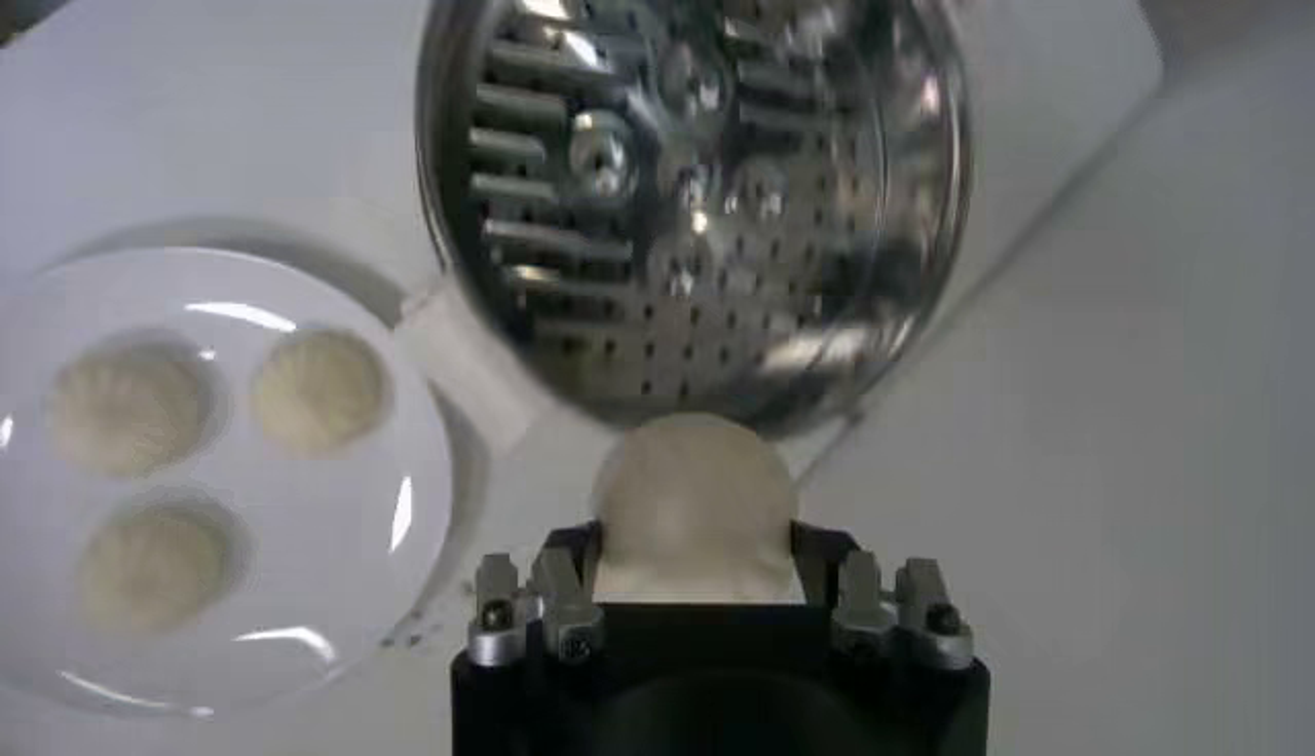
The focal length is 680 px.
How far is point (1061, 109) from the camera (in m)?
0.655
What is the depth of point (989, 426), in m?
0.665
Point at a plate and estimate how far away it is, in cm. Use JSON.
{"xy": [335, 522], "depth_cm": 48.7}
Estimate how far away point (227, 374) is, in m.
0.456
